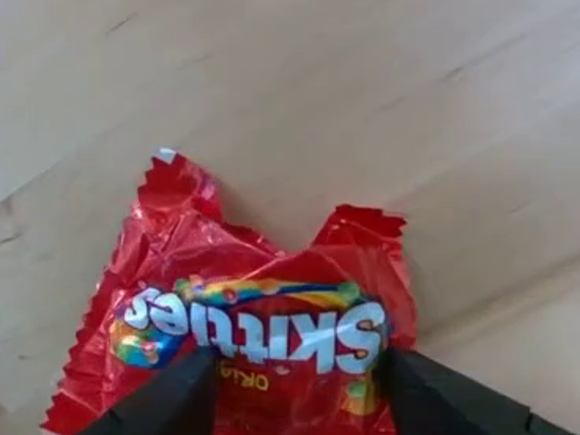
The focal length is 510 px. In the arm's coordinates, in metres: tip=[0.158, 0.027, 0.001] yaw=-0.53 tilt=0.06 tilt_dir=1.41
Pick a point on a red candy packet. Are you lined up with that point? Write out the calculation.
Red candy packet: pixel (300, 314)
Going straight down, the gripper lands at: (303, 369)
Offset right in the picture ≈ -0.002 m
Offset up in the picture ≈ 0.016 m
Picture right, in the arm's axes = (cos(yaw), sin(yaw)) = (cos(-0.53), sin(-0.53)) = (0.863, -0.506)
Picture up, in the arm's axes = (-sin(yaw), cos(yaw)) = (0.506, 0.863)
Move = offset right * picture right + offset up * picture up = -0.002 * (0.863, -0.506) + 0.016 * (0.506, 0.863) = (0.006, 0.015) m
New position = tip + move = (0.158, 0.027) + (0.006, 0.015) = (0.164, 0.042) m
Length of the move = sqrt(0.006^2 + 0.015^2) = 0.016 m
Lined up (within 0.02 m)? 0.016 < 0.02, so yes
